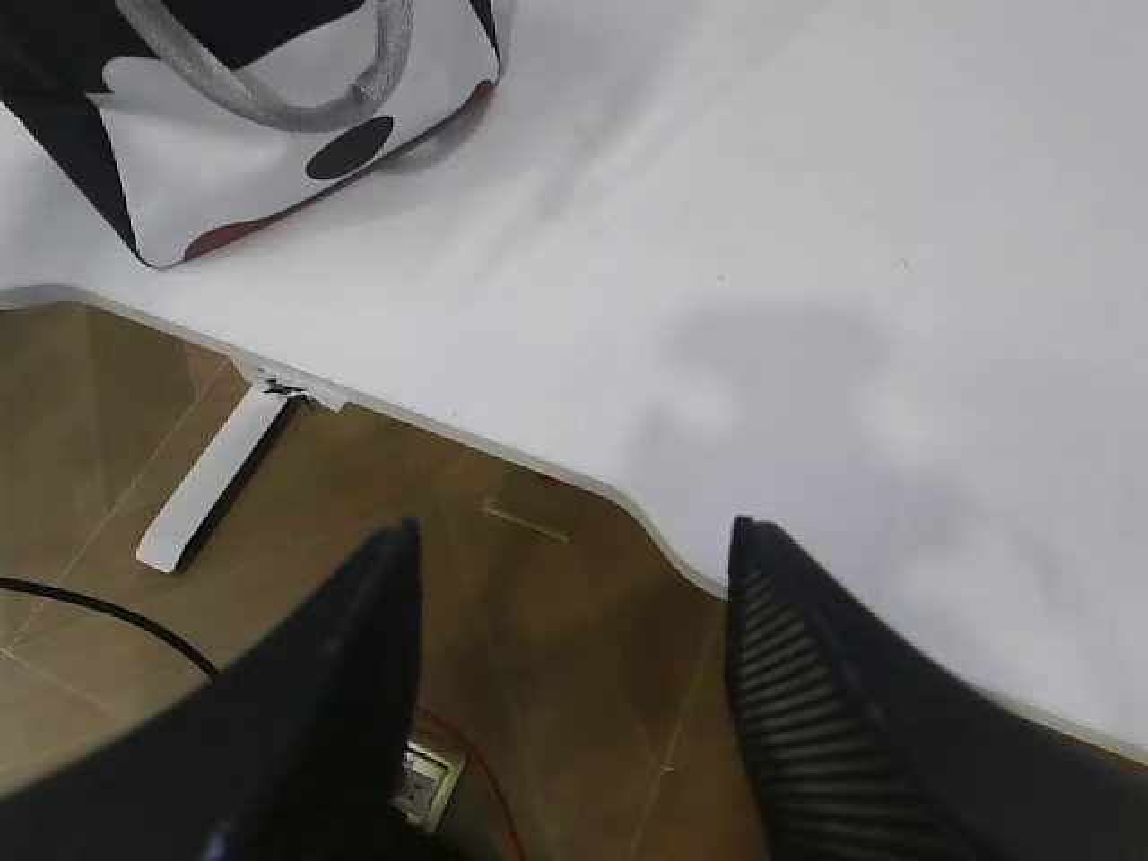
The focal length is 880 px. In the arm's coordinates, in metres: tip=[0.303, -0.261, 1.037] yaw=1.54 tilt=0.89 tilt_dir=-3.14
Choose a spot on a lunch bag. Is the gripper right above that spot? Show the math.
Lunch bag: at (182, 180)
Spot straight below the gripper: (590, 813)
Error right in the picture ≈ -0.193 m
Error up in the picture ≈ 0.261 m
Picture right, in the arm's axes = (cos(yaw), sin(yaw)) = (cos(1.54), sin(1.54)) = (0.031, 1.000)
Picture up, in the arm's axes = (-sin(yaw), cos(yaw)) = (-1.000, 0.031)
Move = error right * picture right + error up * picture up = -0.193 * (0.031, 1.000) + 0.261 * (-1.000, 0.031) = (-0.267, -0.185) m
Target = tip + move = (0.303, -0.261) + (-0.267, -0.185) = (0.036, -0.446) m
Length of the move = sqrt((-0.267)^2 + (-0.185)^2) = 0.325 m
Lined up (within 0.02 m)? 0.325 >= 0.02, so no
